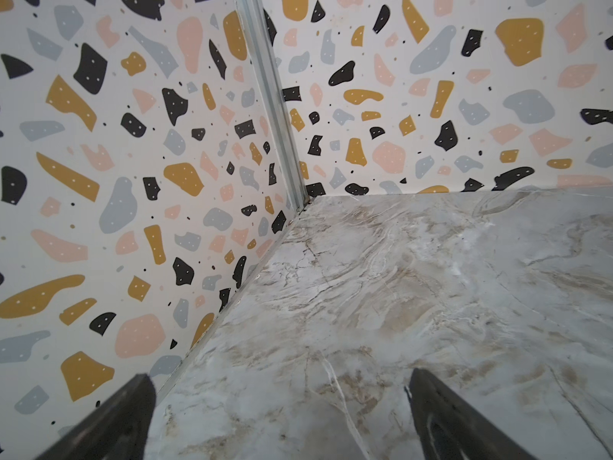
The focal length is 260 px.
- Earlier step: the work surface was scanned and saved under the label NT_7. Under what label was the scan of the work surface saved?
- NT_7
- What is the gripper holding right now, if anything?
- nothing
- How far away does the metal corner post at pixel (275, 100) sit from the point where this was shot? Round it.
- 50 cm
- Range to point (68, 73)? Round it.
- 24 cm
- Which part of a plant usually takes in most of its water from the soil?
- the roots
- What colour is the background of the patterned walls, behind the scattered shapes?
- The background of the patterned walls is white.
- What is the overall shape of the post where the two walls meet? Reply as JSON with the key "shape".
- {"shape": "long, thin and straight"}
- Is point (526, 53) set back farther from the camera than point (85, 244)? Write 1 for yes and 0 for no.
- 1
